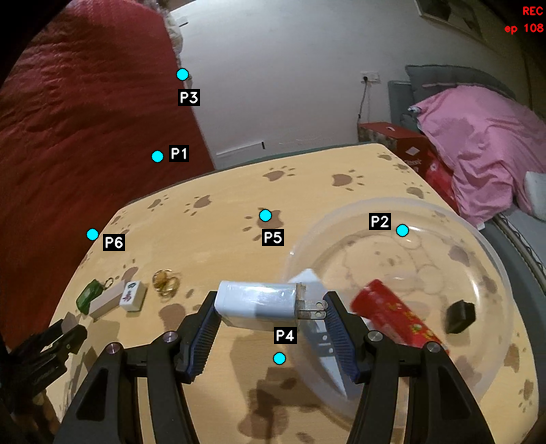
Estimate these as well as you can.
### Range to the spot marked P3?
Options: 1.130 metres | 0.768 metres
1.130 metres

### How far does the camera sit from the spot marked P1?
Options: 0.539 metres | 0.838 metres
0.838 metres

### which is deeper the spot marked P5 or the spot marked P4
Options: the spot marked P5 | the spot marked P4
the spot marked P5

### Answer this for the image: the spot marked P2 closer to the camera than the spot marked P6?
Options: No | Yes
Yes

